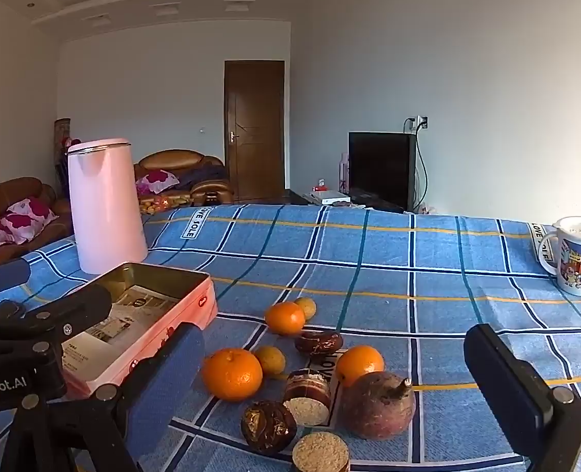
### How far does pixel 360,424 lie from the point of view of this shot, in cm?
16.9

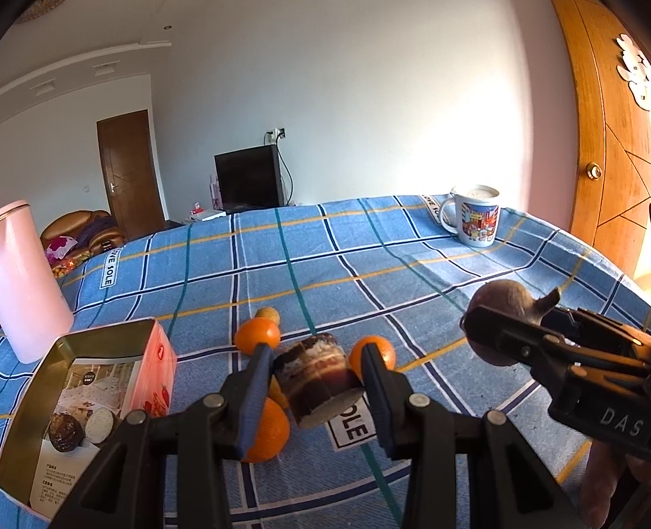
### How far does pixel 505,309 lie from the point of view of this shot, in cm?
11.2

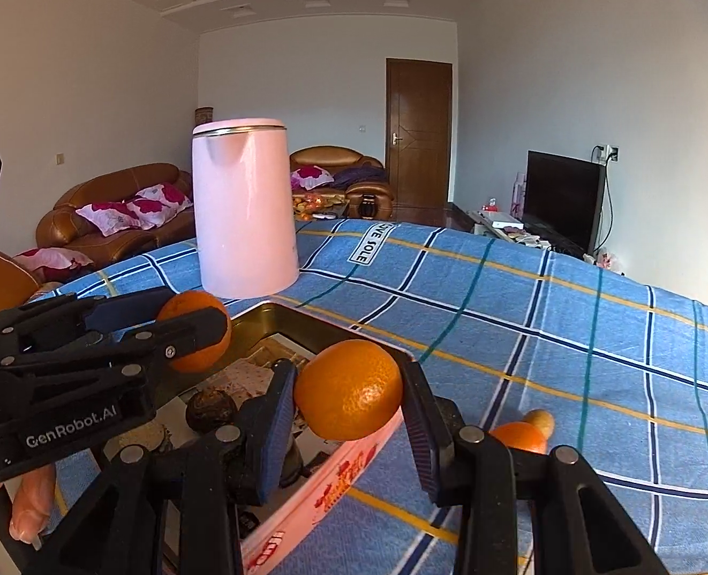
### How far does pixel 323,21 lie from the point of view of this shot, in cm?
326.8

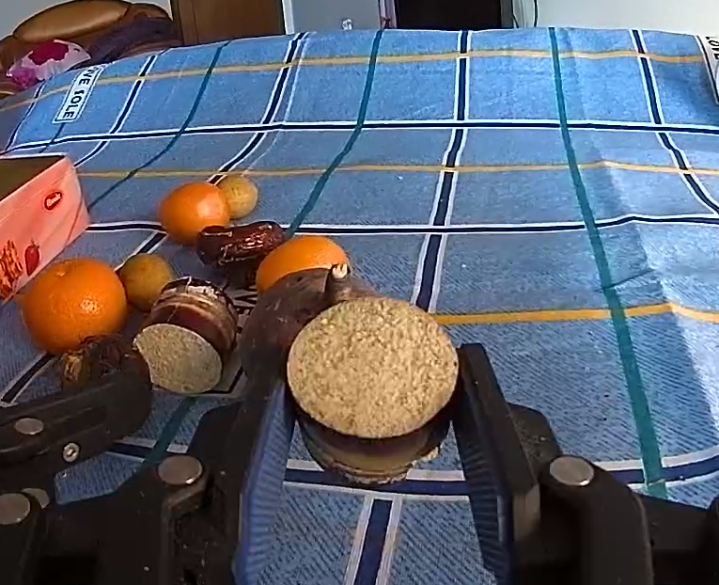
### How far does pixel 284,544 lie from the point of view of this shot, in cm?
15.1

